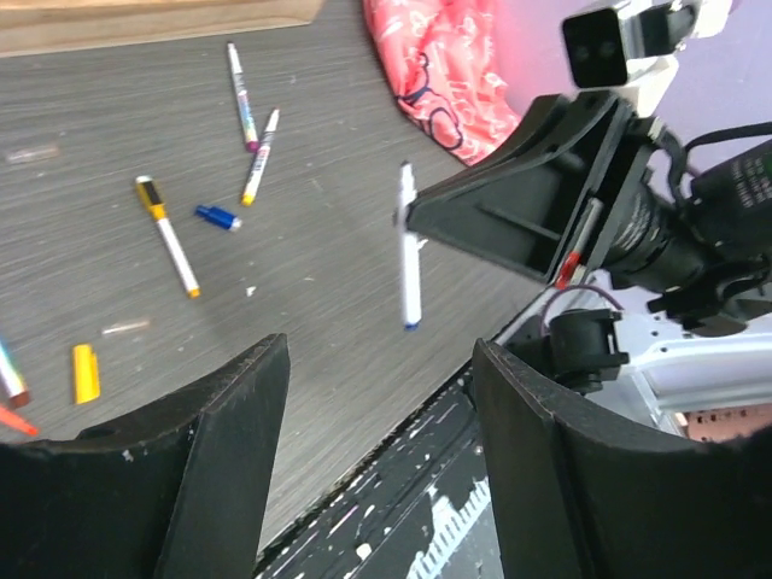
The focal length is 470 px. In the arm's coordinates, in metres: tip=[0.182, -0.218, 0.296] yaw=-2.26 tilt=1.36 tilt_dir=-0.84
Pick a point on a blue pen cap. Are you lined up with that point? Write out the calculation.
Blue pen cap: pixel (221, 217)
Spot straight below the gripper: (166, 437)
Error right in the image ≈ 0.007 m
Error up in the image ≈ 0.193 m
Image right, in the arm's axes = (cos(yaw), sin(yaw)) = (cos(-2.26), sin(-2.26)) = (-0.636, -0.772)
Image up, in the arm's axes = (-sin(yaw), cos(yaw)) = (0.772, -0.636)
Move = error right · image right + error up · image up = 0.007 · (-0.636, -0.772) + 0.193 · (0.772, -0.636) = (0.145, -0.128) m
Goal = tip + move = (0.182, -0.218) + (0.145, -0.128) = (0.327, -0.346) m
Length of the move = √(0.145² + (-0.128)²) = 0.193 m
Lined up (within 0.02 m)? 0.193 ≥ 0.02, so no
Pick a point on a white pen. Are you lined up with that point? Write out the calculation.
White pen: pixel (146, 187)
Spot straight below the gripper: (166, 437)
Error right in the image ≈ -0.057 m
Error up in the image ≈ 0.198 m
Image right, in the arm's axes = (cos(yaw), sin(yaw)) = (cos(-2.26), sin(-2.26)) = (-0.636, -0.772)
Image up, in the arm's axes = (-sin(yaw), cos(yaw)) = (0.772, -0.636)
Move = error right · image right + error up · image up = -0.057 · (-0.636, -0.772) + 0.198 · (0.772, -0.636) = (0.189, -0.082) m
Goal = tip + move = (0.182, -0.218) + (0.189, -0.082) = (0.371, -0.300) m
Length of the move = √(0.189² + (-0.082)²) = 0.206 m
Lined up (within 0.02 m)? 0.206 ≥ 0.02, so no
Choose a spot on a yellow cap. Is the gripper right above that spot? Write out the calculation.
Yellow cap: pixel (85, 358)
Spot straight below the gripper: (166, 437)
Error right in the image ≈ -0.067 m
Error up in the image ≈ 0.048 m
Image right, in the arm's axes = (cos(yaw), sin(yaw)) = (cos(-2.26), sin(-2.26)) = (-0.636, -0.772)
Image up, in the arm's axes = (-sin(yaw), cos(yaw)) = (0.772, -0.636)
Move = error right · image right + error up · image up = -0.067 · (-0.636, -0.772) + 0.048 · (0.772, -0.636) = (0.080, 0.021) m
Goal = tip + move = (0.182, -0.218) + (0.080, 0.021) = (0.262, -0.197) m
Length of the move = √(0.080² + 0.021²) = 0.083 m
Lined up (within 0.02 m)? 0.083 ≥ 0.02, so no
